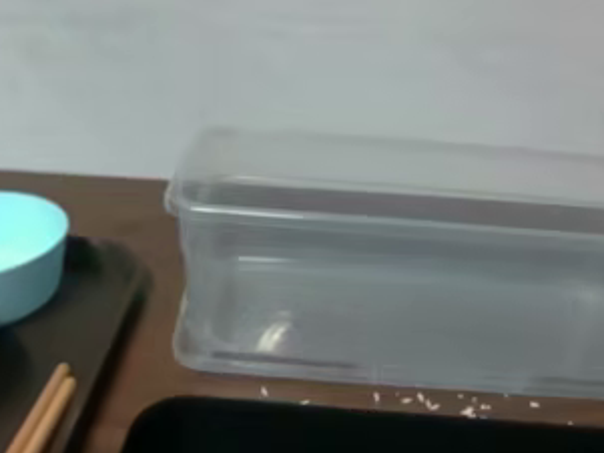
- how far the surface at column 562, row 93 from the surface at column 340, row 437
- That's roughly 16.4 inches.
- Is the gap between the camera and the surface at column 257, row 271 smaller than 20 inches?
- yes
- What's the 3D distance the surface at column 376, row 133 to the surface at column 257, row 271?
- I'd say 9.2 inches.
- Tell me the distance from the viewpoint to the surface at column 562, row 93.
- Close to 22.9 inches.
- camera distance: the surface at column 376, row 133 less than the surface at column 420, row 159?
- no
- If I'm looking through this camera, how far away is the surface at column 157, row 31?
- 22.3 inches, roughly.
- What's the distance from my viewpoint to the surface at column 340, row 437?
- Depth: 11.7 inches.
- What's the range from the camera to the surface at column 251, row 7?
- About 21.9 inches from the camera.
